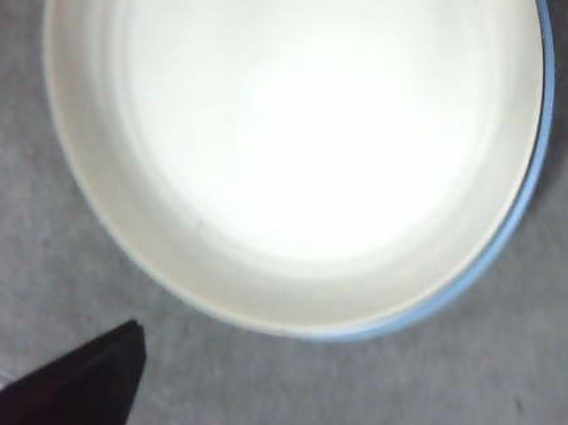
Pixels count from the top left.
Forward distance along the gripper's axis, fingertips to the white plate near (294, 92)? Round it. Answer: about 6 inches
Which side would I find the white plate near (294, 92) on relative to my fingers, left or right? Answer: left
